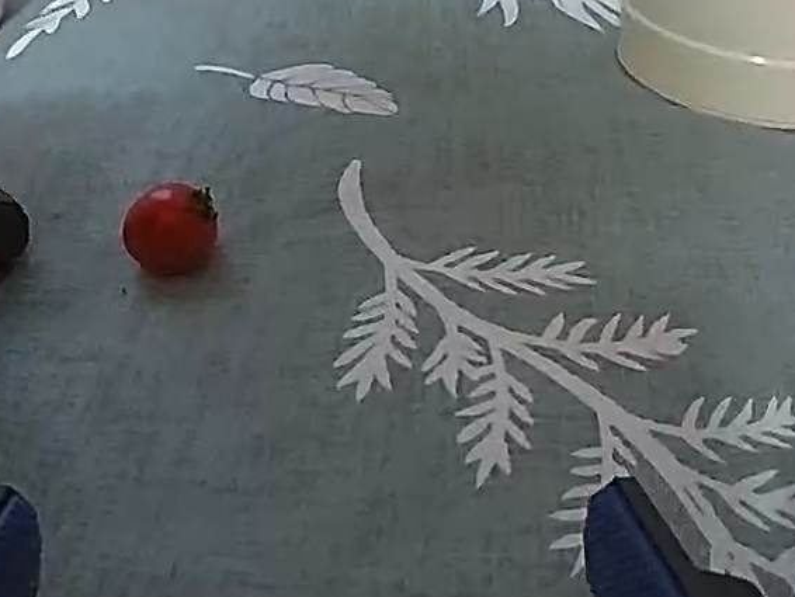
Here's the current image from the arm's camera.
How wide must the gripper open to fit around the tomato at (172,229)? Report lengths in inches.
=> Looks like 1.2 inches.
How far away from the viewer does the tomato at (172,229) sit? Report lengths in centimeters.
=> Its depth is about 26.3 centimeters.
